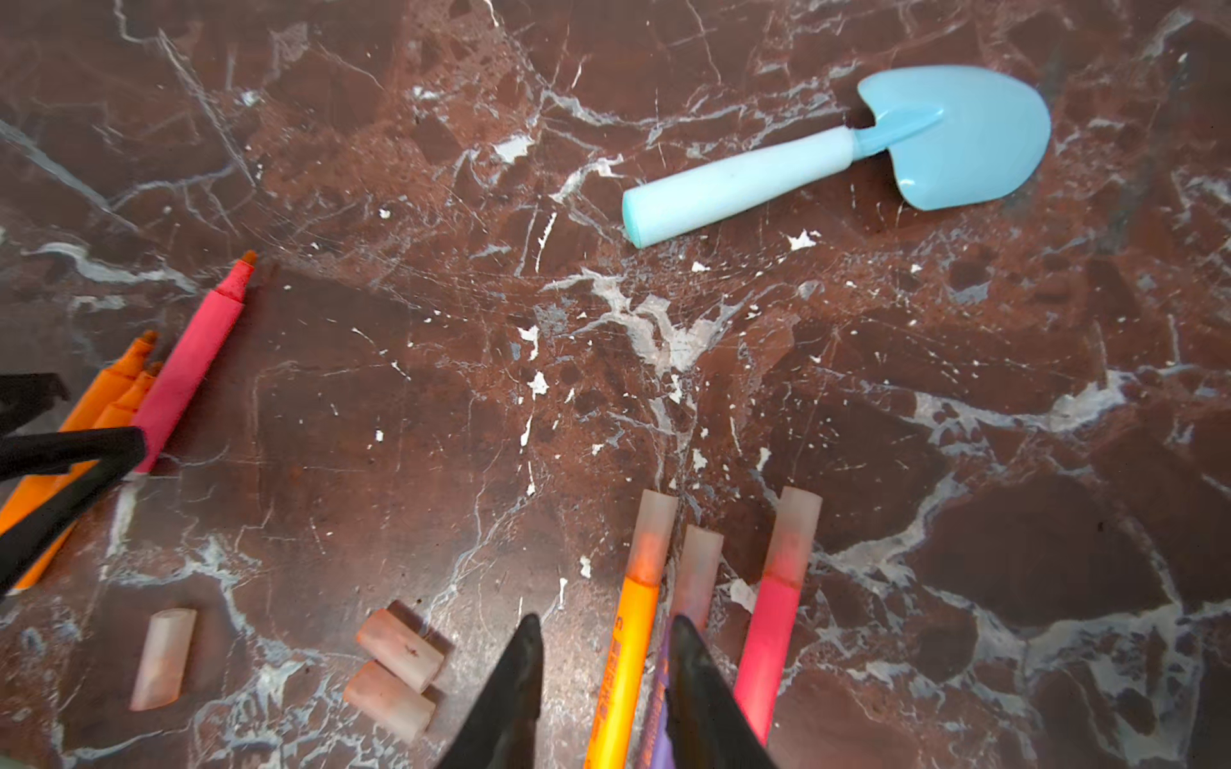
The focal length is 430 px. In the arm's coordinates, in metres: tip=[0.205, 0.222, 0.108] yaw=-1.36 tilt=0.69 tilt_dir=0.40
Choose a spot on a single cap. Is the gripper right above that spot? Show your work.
Single cap: pixel (164, 659)
Going straight down, the gripper lands at: (626, 566)
Gap right in the picture ≈ -0.213 m
Gap up in the picture ≈ -0.042 m
Picture right, in the arm's axes = (cos(yaw), sin(yaw)) = (cos(-1.36), sin(-1.36)) = (0.209, -0.978)
Picture up, in the arm's axes = (-sin(yaw), cos(yaw)) = (0.978, 0.209)
Move = gap right × picture right + gap up × picture up = -0.213 × (0.209, -0.978) + (-0.042) × (0.978, 0.209) = (-0.086, 0.200) m
New position = tip + move = (0.205, 0.222) + (-0.086, 0.200) = (0.119, 0.422) m
Length of the move = √((-0.086)² + 0.200²) = 0.218 m
Lined up (within 0.02 m)? 0.218 ≥ 0.02, so no
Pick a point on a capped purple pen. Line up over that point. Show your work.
Capped purple pen: pixel (696, 566)
Going straight down, the gripper lands at: (626, 566)
Gap right in the picture ≈ 0.028 m
Gap up in the picture ≈ -0.001 m
Picture right, in the arm's axes = (cos(yaw), sin(yaw)) = (cos(-1.36), sin(-1.36)) = (0.209, -0.978)
Picture up, in the arm's axes = (-sin(yaw), cos(yaw)) = (0.978, 0.209)
Move = gap right × picture right + gap up × picture up = 0.028 × (0.209, -0.978) + (-0.001) × (0.978, 0.209) = (0.005, -0.028) m
New position = tip + move = (0.205, 0.222) + (0.005, -0.028) = (0.210, 0.194) m
Length of the move = √(0.005² + (-0.028)²) = 0.028 m
Already lined up (within 0.02 m)? 0.028 ≥ 0.02, so no
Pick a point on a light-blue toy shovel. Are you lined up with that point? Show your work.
Light-blue toy shovel: pixel (832, 167)
Going straight down, the gripper lands at: (626, 566)
Gap right in the picture ≈ 0.095 m
Gap up in the picture ≈ 0.160 m
Picture right, in the arm's axes = (cos(yaw), sin(yaw)) = (cos(-1.36), sin(-1.36)) = (0.209, -0.978)
Picture up, in the arm's axes = (-sin(yaw), cos(yaw)) = (0.978, 0.209)
Move = gap right × picture right + gap up × picture up = 0.095 × (0.209, -0.978) + 0.160 × (0.978, 0.209) = (0.176, -0.059) m
New position = tip + move = (0.205, 0.222) + (0.176, -0.059) = (0.381, 0.163) m
Length of the move = √(0.176² + (-0.059)²) = 0.186 m
Lined up (within 0.02 m)? 0.186 ≥ 0.02, so no
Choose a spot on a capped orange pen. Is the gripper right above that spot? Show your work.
Capped orange pen: pixel (626, 639)
Going straight down, the gripper lands at: (626, 566)
Gap right in the picture ≈ -0.001 m
Gap up in the picture ≈ -0.026 m
Picture right, in the arm's axes = (cos(yaw), sin(yaw)) = (cos(-1.36), sin(-1.36)) = (0.209, -0.978)
Picture up, in the arm's axes = (-sin(yaw), cos(yaw)) = (0.978, 0.209)
Move = gap right × picture right + gap up × picture up = -0.001 × (0.209, -0.978) + (-0.026) × (0.978, 0.209) = (-0.026, -0.004) m
New position = tip + move = (0.205, 0.222) + (-0.026, -0.004) = (0.179, 0.218) m
Length of the move = √((-0.026)² + (-0.004)²) = 0.026 m
Lined up (within 0.02 m)? 0.026 ≥ 0.02, so no
